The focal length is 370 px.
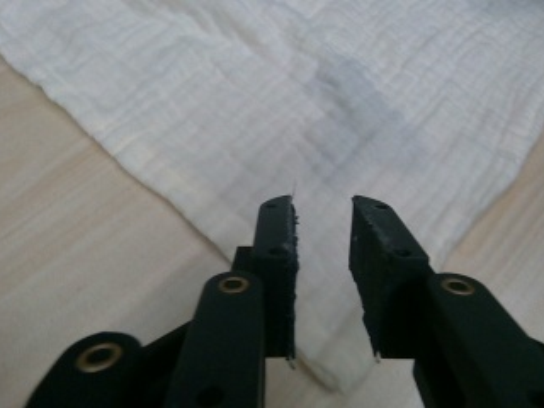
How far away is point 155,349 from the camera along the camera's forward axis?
0.216ft

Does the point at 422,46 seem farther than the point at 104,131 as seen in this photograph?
Yes

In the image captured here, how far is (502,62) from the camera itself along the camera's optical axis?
0.691 ft

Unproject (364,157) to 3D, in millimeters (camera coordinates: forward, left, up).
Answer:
(176, -45, 23)

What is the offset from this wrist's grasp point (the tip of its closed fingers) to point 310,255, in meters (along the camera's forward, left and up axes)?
(0.041, -0.001, -0.014)

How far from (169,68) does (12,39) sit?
0.277 feet

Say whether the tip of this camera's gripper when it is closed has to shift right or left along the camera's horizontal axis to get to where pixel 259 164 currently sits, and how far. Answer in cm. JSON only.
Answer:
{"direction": "left", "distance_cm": 2.1}

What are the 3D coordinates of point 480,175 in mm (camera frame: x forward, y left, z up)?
(175, -102, 14)

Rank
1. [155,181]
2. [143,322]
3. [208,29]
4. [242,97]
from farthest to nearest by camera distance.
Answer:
1. [208,29]
2. [242,97]
3. [155,181]
4. [143,322]

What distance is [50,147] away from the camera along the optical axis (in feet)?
0.564

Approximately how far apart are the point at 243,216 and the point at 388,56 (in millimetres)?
129

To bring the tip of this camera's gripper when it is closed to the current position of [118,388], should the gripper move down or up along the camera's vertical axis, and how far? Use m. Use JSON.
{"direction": "down", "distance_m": 0.019}

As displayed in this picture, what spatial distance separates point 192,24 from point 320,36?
7.3cm

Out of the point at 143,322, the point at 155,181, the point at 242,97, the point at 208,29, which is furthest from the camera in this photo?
the point at 208,29

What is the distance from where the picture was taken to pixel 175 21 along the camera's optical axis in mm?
213

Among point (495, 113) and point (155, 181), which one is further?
point (495, 113)

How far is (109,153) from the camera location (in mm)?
172

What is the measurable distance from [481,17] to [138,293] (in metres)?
0.255

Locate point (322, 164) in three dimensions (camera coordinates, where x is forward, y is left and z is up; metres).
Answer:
(0.174, -0.024, 0.019)

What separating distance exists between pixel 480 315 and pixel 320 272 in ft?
0.303

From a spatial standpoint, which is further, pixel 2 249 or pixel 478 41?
pixel 478 41

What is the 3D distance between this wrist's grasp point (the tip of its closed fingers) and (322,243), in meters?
0.044

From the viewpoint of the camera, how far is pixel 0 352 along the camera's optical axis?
0.438 ft

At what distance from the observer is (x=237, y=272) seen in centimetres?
7.6

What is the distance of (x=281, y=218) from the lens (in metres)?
0.094

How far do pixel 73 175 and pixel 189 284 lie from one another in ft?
0.239

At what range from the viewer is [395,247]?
75 millimetres
